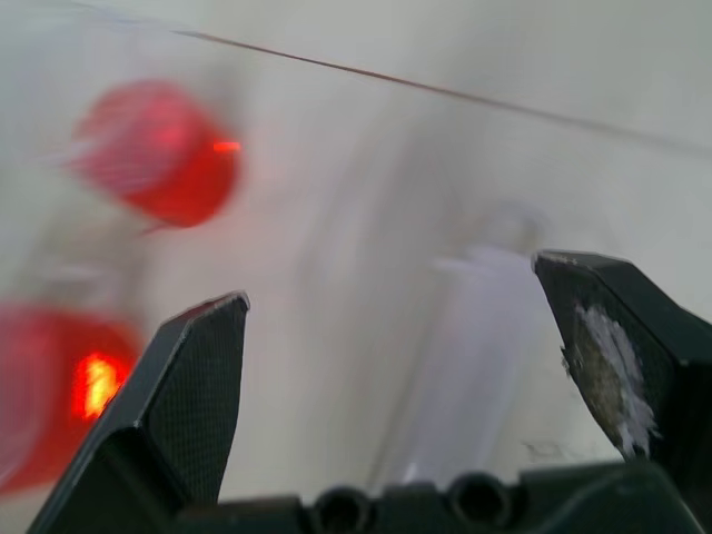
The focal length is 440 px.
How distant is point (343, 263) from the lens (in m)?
0.204

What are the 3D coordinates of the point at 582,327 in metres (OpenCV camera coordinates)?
(0.043, 0.011, 0.081)

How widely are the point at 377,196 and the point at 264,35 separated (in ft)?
0.425

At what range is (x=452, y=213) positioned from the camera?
201mm

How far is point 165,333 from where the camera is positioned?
0.076 meters

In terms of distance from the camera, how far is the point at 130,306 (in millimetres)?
215

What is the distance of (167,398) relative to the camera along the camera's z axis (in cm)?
6.4

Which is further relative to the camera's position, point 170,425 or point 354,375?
point 354,375

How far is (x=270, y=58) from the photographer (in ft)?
0.819

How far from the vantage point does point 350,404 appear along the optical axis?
180 mm

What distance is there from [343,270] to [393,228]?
0.030 m

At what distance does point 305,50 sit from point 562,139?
0.475 feet

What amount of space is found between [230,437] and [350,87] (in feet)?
0.644

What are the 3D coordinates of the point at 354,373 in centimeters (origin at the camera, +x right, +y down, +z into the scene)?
(0.2, 4.5, 18.5)

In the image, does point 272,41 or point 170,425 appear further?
point 272,41

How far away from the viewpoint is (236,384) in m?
0.090

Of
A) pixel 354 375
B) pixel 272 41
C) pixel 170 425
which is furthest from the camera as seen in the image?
pixel 272 41

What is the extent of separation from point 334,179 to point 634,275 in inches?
6.37

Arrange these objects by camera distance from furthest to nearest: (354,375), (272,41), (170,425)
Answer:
(272,41) > (354,375) > (170,425)

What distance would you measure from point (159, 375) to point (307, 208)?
15.8 centimetres

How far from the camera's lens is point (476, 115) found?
0.705 ft

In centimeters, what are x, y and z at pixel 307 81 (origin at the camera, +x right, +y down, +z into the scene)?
(-2.3, -10.0, 23.7)

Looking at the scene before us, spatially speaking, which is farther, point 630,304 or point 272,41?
point 272,41
